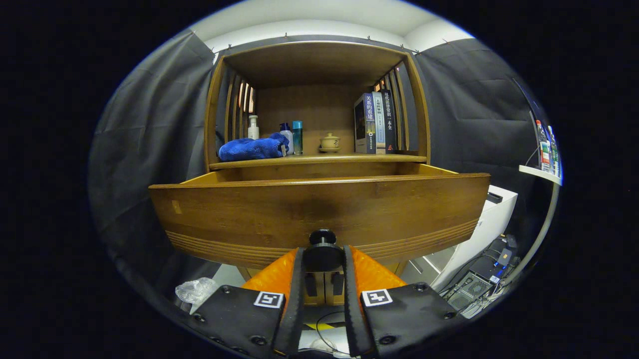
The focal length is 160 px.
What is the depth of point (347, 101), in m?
0.646
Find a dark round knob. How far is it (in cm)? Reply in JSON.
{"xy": [322, 233], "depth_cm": 14.5}
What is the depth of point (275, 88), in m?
0.608
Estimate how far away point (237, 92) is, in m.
0.422
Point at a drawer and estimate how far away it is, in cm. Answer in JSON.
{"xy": [242, 213], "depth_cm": 15.4}
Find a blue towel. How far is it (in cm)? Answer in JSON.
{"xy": [245, 148], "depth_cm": 37.0}
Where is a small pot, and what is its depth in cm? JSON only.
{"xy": [329, 142], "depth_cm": 60.5}
